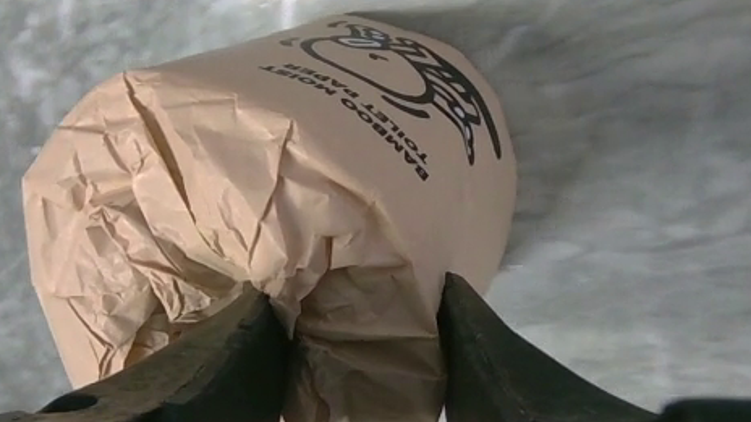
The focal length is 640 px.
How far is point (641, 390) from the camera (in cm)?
22.8
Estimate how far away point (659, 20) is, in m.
0.18
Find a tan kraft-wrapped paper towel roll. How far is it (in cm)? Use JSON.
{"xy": [326, 162], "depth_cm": 11.3}
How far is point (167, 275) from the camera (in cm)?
12.7
